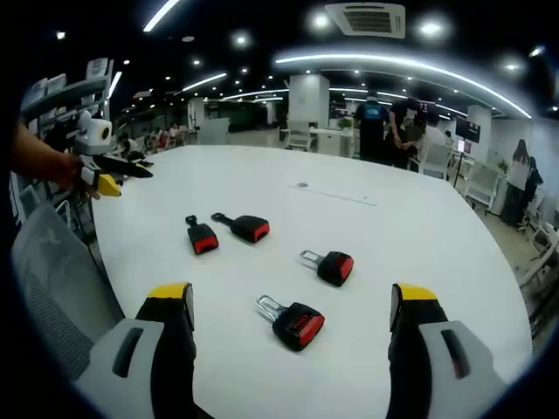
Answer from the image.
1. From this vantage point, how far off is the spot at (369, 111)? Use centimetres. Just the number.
231.7
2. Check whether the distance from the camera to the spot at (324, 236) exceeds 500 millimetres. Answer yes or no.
No
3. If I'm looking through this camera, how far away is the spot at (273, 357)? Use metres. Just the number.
0.153
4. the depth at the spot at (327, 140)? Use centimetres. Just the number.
294.4
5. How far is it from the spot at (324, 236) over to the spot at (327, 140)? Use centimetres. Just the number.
290.9
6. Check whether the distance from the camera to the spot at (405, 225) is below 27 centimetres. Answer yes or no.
No
